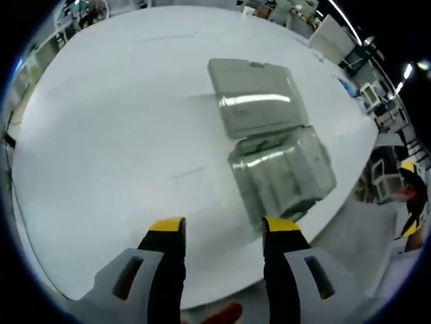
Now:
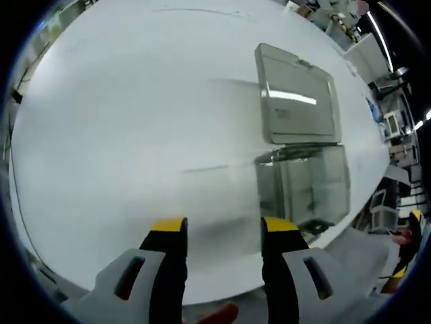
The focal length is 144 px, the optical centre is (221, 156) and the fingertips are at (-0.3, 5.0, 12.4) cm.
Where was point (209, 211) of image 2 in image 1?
[199, 209]
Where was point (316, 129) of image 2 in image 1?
[279, 118]
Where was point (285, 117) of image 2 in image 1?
[246, 115]
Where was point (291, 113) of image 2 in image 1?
[251, 111]
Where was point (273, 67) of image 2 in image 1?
[226, 76]
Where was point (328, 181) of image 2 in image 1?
[306, 162]
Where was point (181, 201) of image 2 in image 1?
[174, 205]
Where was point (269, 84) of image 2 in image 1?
[224, 93]
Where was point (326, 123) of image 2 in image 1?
[289, 111]
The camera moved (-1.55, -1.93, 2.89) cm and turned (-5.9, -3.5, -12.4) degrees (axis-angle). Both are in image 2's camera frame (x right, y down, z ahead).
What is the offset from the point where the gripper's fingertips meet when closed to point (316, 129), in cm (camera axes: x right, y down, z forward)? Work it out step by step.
Same point in image 1: (279, 118)
Lens distortion: too large to triangulate
Depth ≈ 16.1 cm
Right of the camera ≈ 12.9 cm
Down from the camera ≈ -3.7 cm
From the fingertips = (right, down, depth) − fingertips = (12.9, -3.7, 16.1) − (-0.3, 5.0, 12.4) = (13.2, -8.7, 3.7) cm
Between the fingers? no
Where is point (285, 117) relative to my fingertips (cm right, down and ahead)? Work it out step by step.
Same point in image 1: (246, 115)
Lens distortion: too large to triangulate
Depth ≈ 14.5 cm
Right of the camera ≈ 7.2 cm
Down from the camera ≈ -4.4 cm
From the fingertips = (right, down, depth) − fingertips = (7.2, -4.4, 14.5) − (-0.3, 5.0, 12.4) = (7.5, -9.4, 2.1) cm
Between the fingers? no
